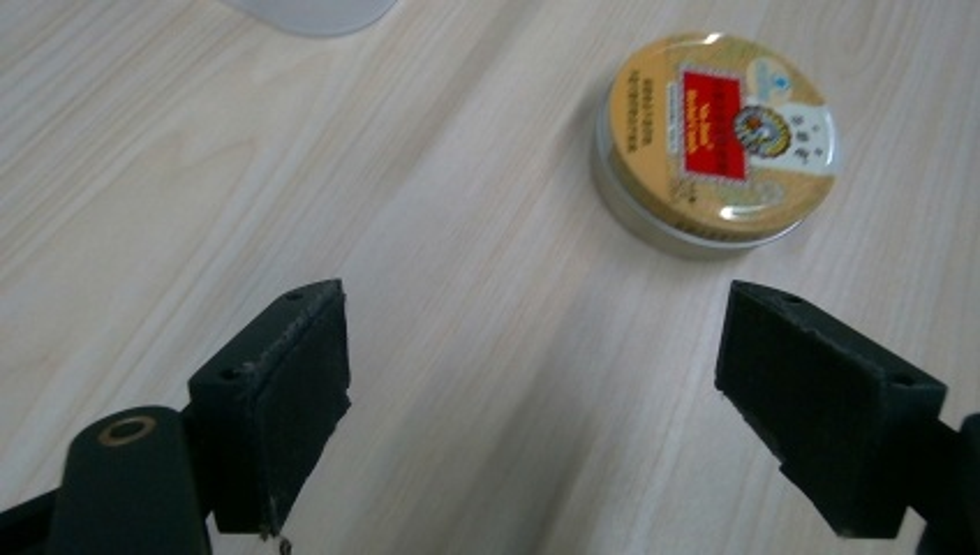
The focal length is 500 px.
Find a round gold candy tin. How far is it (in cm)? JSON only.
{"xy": [715, 139], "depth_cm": 14.6}
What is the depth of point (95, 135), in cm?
15.6
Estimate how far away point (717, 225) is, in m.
0.136
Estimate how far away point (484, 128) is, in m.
0.169
